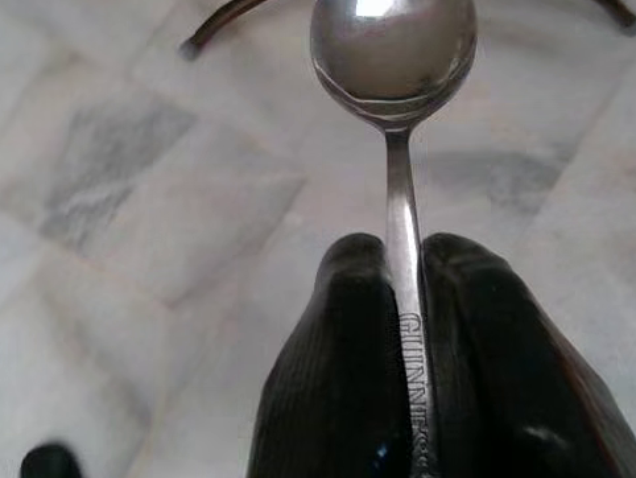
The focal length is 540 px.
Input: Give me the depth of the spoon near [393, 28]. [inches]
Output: Maybe 4.5in.
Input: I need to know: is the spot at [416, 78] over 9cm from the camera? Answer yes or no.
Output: Yes
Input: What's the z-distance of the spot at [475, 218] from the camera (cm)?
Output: Depth: 69.7cm.
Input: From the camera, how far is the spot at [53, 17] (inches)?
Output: Looks like 33.1in.
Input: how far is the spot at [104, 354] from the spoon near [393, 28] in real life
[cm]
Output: About 67.4cm.
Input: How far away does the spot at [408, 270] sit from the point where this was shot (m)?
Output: Roughly 0.086m from the viewpoint.
